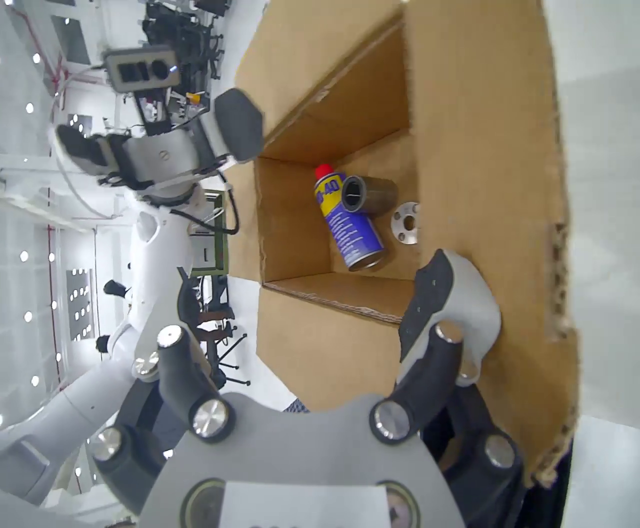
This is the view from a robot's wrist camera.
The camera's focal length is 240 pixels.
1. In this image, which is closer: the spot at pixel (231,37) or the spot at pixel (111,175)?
spot at pixel (111,175)
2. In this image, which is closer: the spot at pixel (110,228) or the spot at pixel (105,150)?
spot at pixel (105,150)
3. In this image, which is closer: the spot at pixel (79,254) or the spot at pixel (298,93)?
spot at pixel (298,93)
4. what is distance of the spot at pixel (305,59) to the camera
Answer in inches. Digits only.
9.5
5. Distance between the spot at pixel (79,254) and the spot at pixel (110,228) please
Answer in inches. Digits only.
31.9
